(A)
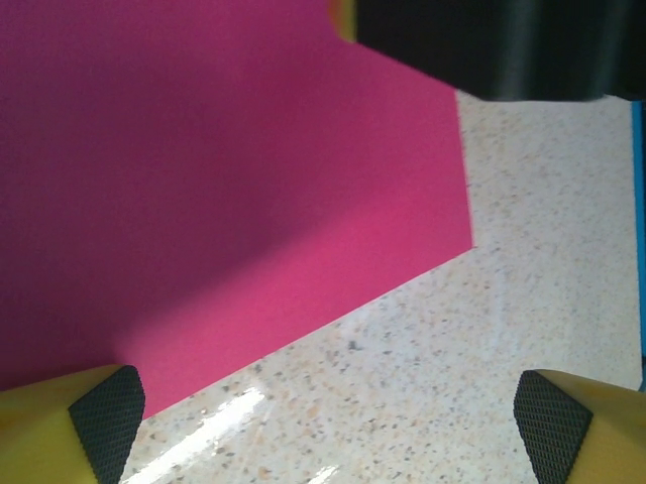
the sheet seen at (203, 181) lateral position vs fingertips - 3.4 centimeters to the left
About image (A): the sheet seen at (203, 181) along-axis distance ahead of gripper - 3.4 centimeters
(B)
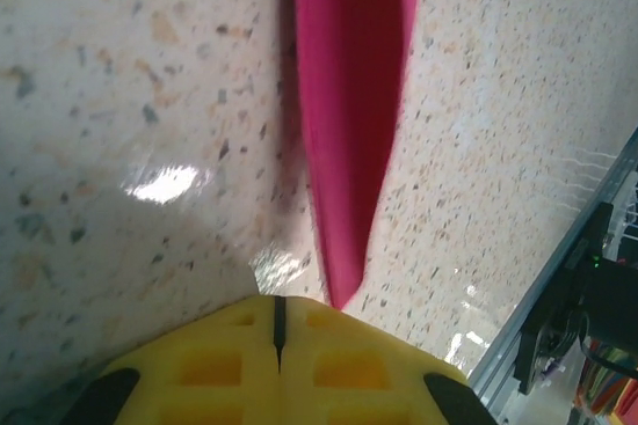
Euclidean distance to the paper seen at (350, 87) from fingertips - 5.0 centimeters
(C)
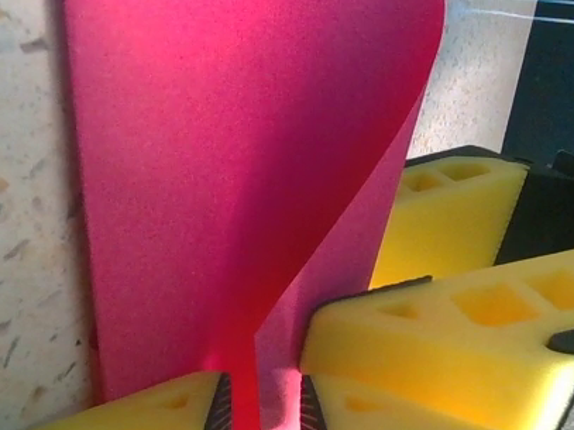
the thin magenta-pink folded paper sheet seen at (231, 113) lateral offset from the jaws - 0.6 centimeters to the left
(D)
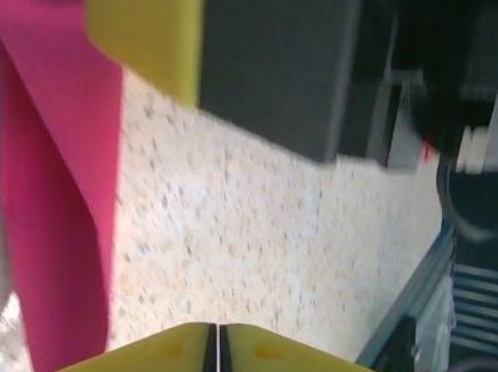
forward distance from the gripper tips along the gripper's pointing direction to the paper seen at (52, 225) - 5.3 centimeters
